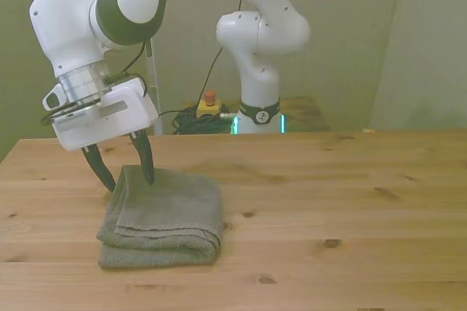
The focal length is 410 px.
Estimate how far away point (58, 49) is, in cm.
63.6
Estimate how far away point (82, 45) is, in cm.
64.6
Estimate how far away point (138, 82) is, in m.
0.65
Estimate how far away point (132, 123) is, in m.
0.67
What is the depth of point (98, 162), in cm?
74.4
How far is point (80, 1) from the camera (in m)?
0.66
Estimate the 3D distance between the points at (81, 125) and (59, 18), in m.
0.18
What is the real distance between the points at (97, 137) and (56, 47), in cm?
16.1
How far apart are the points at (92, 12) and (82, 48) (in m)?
0.06
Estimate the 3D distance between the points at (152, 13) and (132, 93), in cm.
12.5
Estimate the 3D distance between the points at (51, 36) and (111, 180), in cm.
27.1
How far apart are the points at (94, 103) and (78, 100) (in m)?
0.03
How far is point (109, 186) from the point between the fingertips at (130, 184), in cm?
4.2
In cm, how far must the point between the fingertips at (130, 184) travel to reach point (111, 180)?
4.2
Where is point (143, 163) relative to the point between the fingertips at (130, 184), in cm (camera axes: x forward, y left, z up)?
-4.4, -2.9, 3.8
